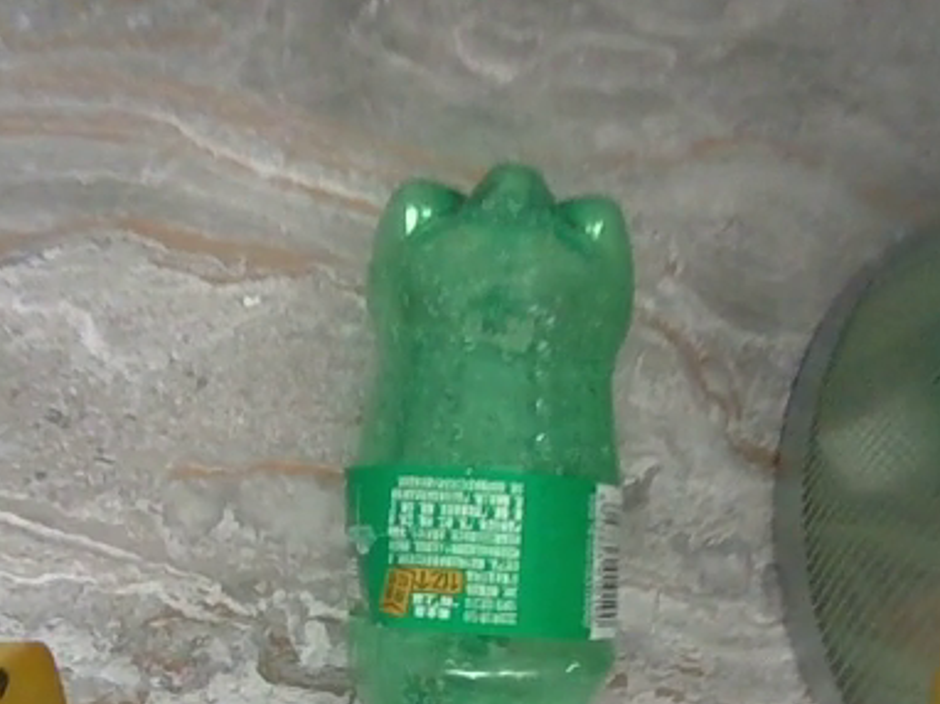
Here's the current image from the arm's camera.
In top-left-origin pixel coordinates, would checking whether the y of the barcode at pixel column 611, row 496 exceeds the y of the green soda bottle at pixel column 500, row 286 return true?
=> yes
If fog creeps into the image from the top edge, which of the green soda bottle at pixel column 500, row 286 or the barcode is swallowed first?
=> the green soda bottle
